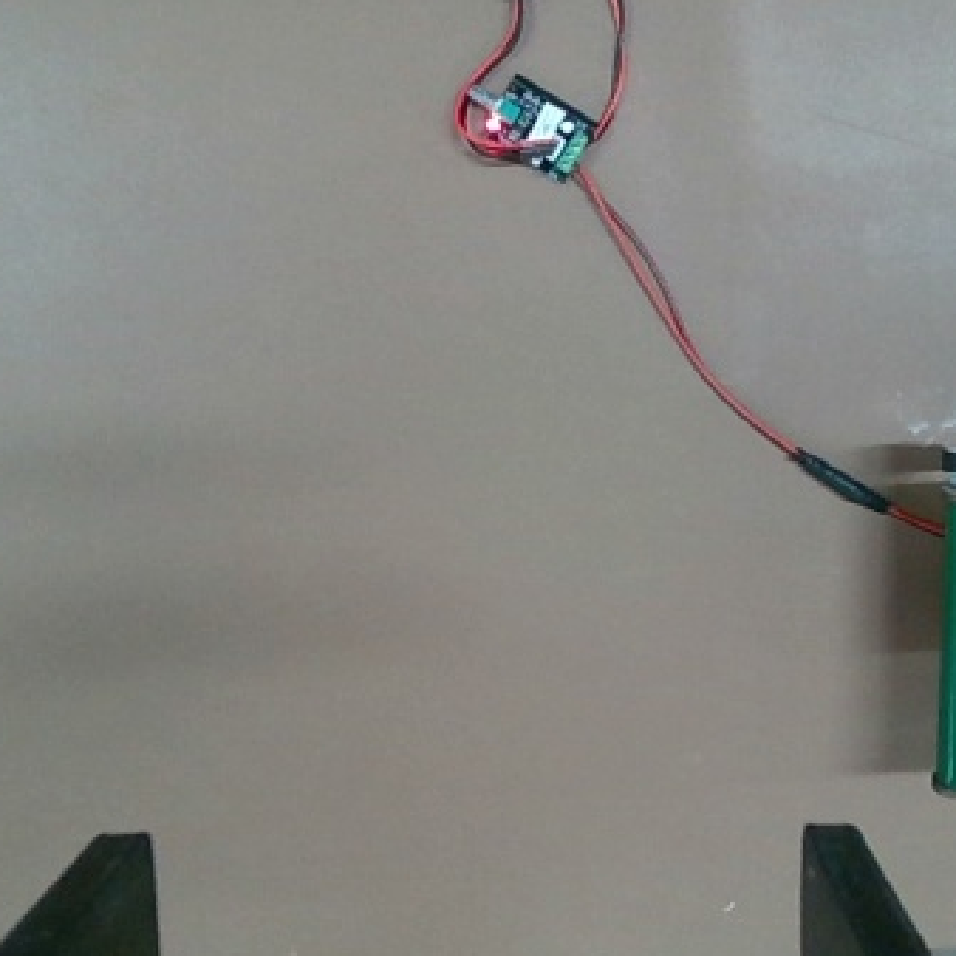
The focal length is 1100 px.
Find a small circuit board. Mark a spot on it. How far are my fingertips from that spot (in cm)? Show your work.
Where the fingertips would meet: pixel (486, 853), depth ≈ 16.4 cm
Small circuit board: pixel (530, 117), depth ≈ 55.2 cm
Forward = object depth - fingertip depth = 55.2 - 16.4 = 38.8 cm
Right of the fingertips ≈ -0.2 cm
Down from the fingertips ≈ -22.4 cm
Total distance = sqrt(forward^2 + right^2 + down^2) = sqrt(38.8^2 + (-0.2)^2 + (-22.4)^2) = 44.8 cm
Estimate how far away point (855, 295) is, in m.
0.581
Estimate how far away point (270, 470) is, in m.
0.586
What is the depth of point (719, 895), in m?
0.633
